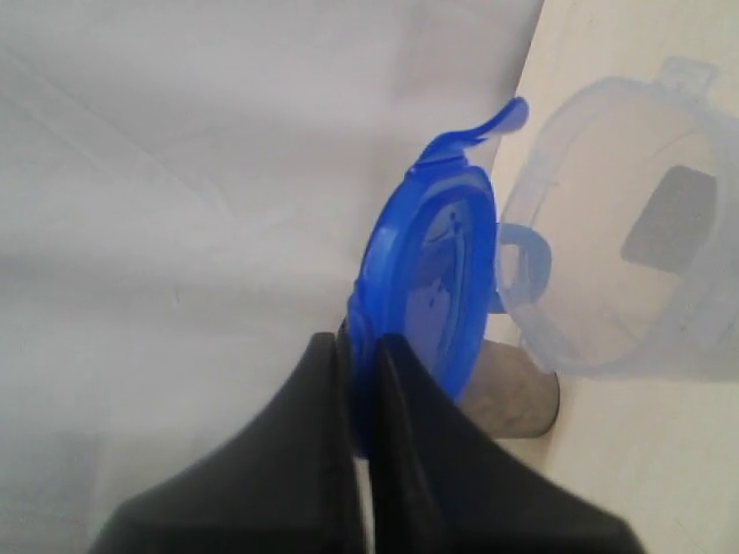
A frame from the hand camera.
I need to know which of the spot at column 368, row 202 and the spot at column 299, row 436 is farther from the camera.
the spot at column 368, row 202

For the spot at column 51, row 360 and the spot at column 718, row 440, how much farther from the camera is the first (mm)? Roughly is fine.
201mm

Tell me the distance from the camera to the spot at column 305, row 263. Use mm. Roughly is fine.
529mm

